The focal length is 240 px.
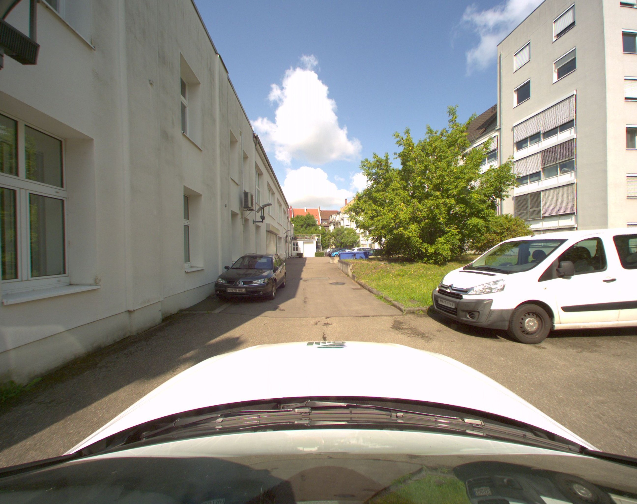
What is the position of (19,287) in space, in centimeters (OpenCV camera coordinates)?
(-339, 41, 266)

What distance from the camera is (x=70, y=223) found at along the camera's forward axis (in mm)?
3248

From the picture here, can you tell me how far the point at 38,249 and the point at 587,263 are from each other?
8.57 metres

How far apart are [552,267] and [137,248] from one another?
823cm

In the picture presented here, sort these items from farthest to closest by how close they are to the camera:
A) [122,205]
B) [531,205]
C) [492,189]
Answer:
1. [531,205]
2. [492,189]
3. [122,205]

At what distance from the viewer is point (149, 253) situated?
4903 mm

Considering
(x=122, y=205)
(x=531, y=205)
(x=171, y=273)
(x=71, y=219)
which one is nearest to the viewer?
(x=71, y=219)

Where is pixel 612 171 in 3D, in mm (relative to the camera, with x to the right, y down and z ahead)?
(18873, -5061, 15542)

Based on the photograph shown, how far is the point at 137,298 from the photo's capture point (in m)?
4.53

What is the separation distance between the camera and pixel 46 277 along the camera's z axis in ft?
9.65

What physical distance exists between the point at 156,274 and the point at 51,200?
2.31 metres

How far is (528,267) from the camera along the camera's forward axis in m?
4.43

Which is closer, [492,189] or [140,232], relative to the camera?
[140,232]

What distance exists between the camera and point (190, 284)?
258 inches

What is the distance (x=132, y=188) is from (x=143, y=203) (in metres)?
0.37

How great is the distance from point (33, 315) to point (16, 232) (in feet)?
3.16

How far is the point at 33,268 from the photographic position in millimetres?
2817

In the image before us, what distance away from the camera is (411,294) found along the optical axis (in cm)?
736

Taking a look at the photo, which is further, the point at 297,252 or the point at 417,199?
the point at 297,252

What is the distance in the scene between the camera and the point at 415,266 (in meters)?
12.6

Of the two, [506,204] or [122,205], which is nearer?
[122,205]

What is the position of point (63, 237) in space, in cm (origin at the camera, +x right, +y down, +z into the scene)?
(-343, -17, 314)

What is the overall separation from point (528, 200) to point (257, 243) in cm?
2225
